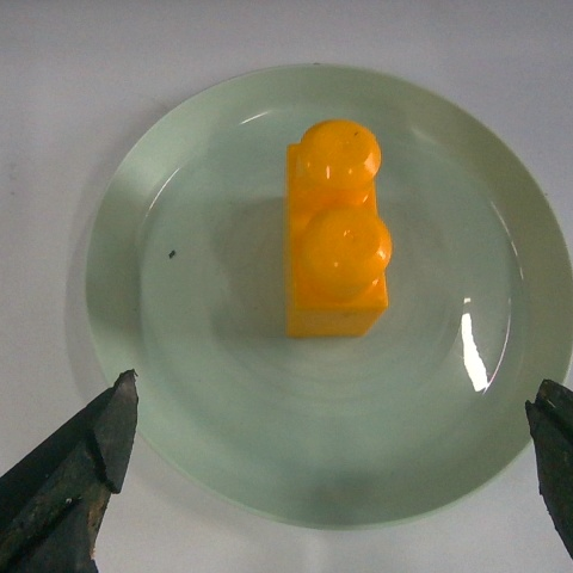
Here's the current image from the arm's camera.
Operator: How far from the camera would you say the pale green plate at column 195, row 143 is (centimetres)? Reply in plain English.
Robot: The pale green plate at column 195, row 143 has a depth from the camera of 21.2cm.
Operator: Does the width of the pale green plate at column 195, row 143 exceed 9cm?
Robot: yes
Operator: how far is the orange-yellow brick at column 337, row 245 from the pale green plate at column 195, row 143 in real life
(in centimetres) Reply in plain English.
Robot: A string stretched from the pale green plate at column 195, row 143 to the orange-yellow brick at column 337, row 245 would measure 10.3cm.
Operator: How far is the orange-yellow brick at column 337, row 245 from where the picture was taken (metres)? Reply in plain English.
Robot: The orange-yellow brick at column 337, row 245 has a depth from the camera of 0.142m.
